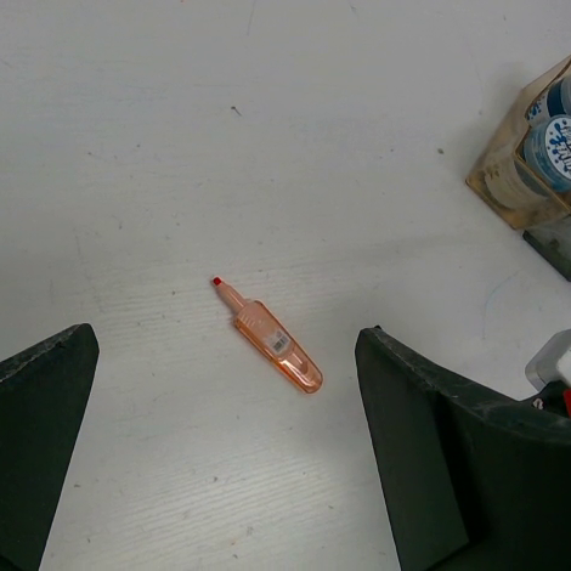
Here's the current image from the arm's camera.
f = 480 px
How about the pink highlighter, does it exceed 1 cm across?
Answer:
Yes
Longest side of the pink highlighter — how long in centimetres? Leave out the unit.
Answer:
11.6
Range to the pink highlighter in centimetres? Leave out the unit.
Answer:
35.8
